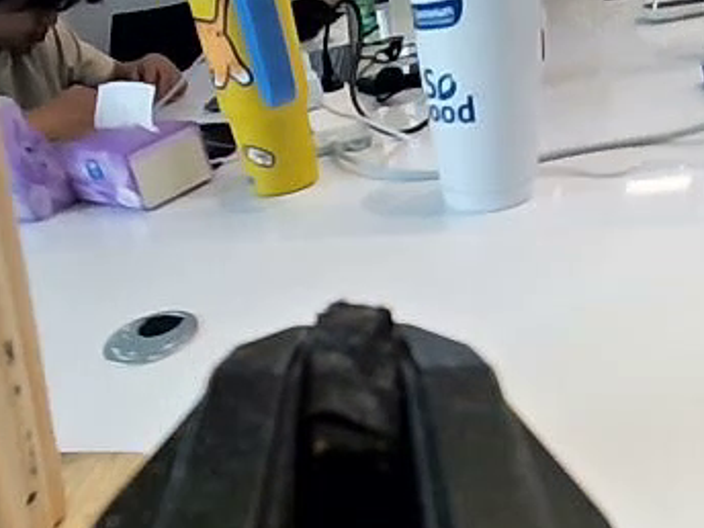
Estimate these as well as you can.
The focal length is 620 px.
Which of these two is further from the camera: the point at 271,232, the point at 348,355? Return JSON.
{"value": "point at 271,232"}
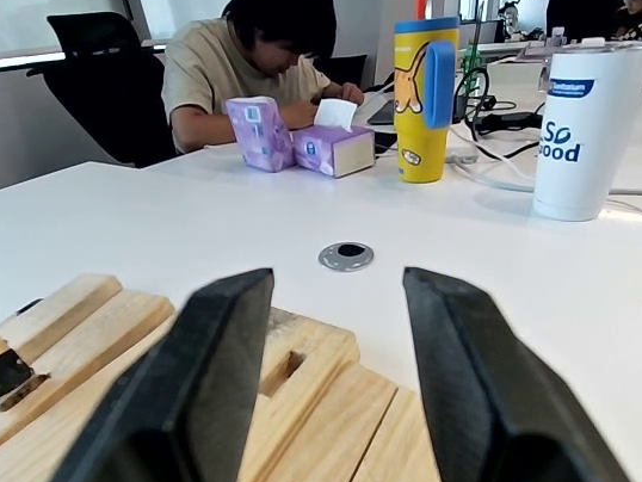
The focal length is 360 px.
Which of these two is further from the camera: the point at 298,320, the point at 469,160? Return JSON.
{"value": "point at 469,160"}
